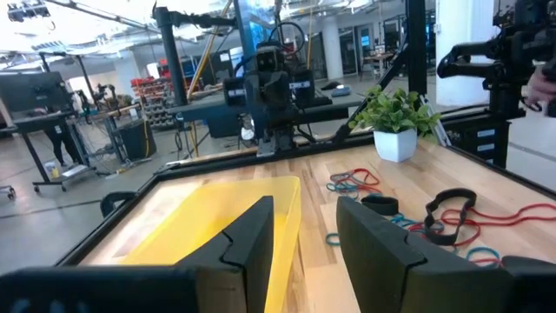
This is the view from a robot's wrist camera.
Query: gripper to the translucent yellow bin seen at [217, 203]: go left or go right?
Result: Left.
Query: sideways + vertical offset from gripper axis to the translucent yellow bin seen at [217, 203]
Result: Left 10.3 cm, down 14.6 cm.
